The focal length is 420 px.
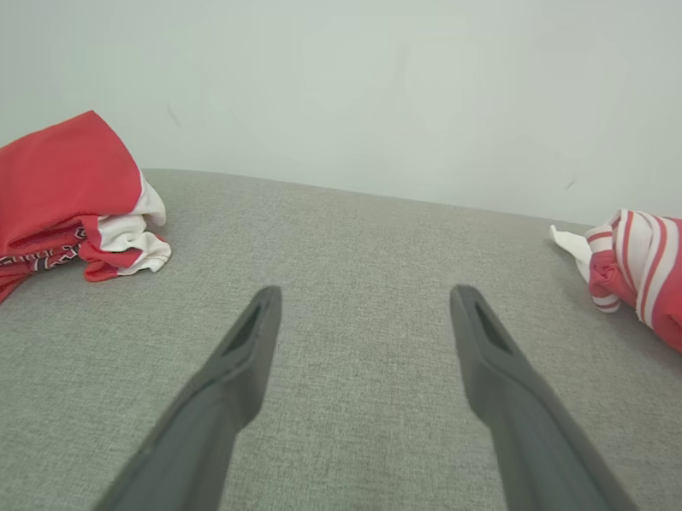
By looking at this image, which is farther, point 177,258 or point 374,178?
point 374,178

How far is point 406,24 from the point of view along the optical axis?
52.8 centimetres

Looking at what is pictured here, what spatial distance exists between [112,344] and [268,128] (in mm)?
437

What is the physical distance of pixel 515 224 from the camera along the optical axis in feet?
1.356

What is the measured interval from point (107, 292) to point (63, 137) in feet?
0.400

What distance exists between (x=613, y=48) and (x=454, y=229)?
357 mm

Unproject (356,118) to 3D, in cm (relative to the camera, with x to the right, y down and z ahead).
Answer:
(2.1, -18.9, 58.3)

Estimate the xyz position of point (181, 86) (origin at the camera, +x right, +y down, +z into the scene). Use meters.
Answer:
(-0.219, -0.232, 0.591)

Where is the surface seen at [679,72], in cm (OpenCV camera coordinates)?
(43.3, -23.7, 51.0)

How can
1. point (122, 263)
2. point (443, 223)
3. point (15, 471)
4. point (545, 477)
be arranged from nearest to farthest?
point (545, 477)
point (15, 471)
point (122, 263)
point (443, 223)

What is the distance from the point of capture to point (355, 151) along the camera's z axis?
23.70 inches

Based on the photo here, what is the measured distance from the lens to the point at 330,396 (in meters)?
0.209

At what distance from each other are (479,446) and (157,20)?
2.037 feet

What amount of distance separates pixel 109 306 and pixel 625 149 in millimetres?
641

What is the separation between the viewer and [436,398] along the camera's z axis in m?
0.211

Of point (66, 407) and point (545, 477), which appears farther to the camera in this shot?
point (66, 407)

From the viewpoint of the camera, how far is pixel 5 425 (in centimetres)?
18.9

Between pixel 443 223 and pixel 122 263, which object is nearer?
pixel 122 263

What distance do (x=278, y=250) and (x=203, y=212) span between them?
3.90 inches

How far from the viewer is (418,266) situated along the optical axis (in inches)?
12.39

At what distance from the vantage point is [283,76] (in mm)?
571

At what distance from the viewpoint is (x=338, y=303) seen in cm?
26.9

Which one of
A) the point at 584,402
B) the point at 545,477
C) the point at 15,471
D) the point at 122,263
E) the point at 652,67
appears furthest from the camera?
the point at 652,67
